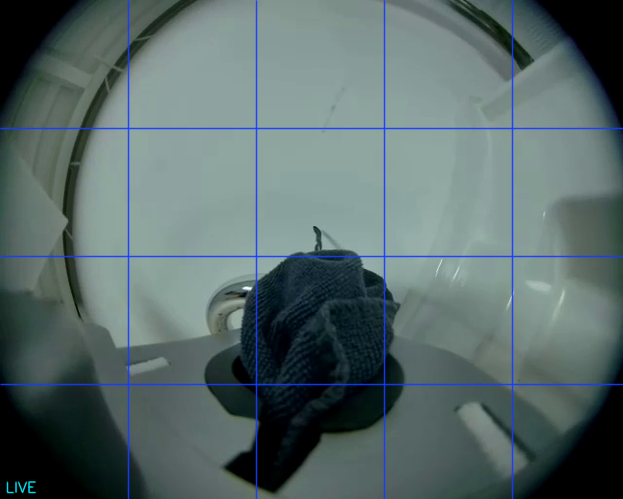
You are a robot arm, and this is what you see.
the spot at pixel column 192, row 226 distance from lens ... 0.195 m.
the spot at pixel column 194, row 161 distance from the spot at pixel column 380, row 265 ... 0.324 m.
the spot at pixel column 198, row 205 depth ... 0.190 m.
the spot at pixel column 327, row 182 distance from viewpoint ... 0.174 m.
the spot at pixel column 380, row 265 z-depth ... 0.180 m.
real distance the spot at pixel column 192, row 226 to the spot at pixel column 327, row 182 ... 0.215 m.
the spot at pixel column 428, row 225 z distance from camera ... 0.165 m.
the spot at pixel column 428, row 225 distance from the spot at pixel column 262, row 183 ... 0.229 m.
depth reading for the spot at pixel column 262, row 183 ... 0.180 m.
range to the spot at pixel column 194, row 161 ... 0.181 m.
